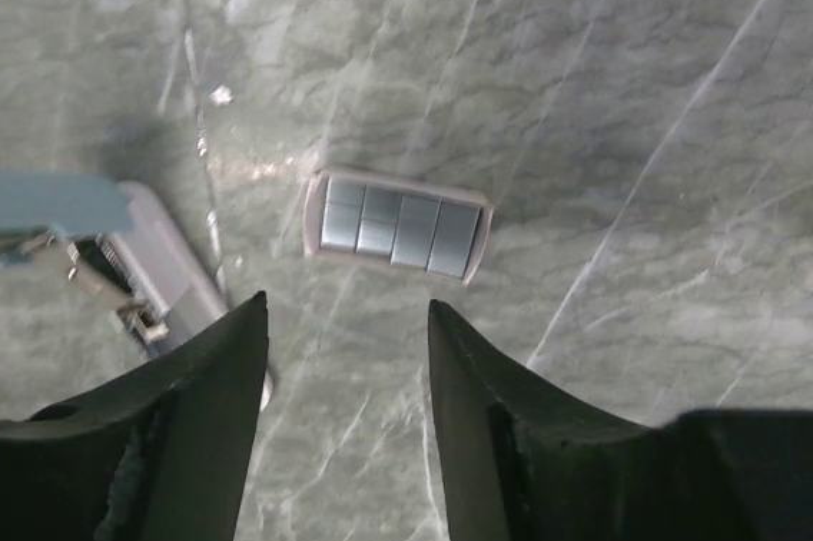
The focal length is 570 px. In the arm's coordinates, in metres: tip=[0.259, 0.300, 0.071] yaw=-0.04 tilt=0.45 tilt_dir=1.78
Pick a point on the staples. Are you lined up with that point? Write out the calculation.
Staples: pixel (395, 225)
Where the gripper would land: (369, 230)
Gap right in the picture: about 0.010 m
Gap up in the picture: about 0.002 m
Picture right, in the arm's axes = (cos(yaw), sin(yaw)) = (cos(-0.04), sin(-0.04)) = (0.999, -0.040)
Picture up, in the arm's axes = (-sin(yaw), cos(yaw)) = (0.040, 0.999)
Move = gap right * picture right + gap up * picture up = 0.010 * (0.999, -0.040) + 0.002 * (0.040, 0.999) = (0.010, 0.002) m
Goal = tip + move = (0.259, 0.300) + (0.010, 0.002) = (0.269, 0.302) m
Distance to move = sqrt(0.010^2 + 0.002^2) = 0.010 m
Lined up (within 0.02 m)? 0.010 < 0.02, so yes
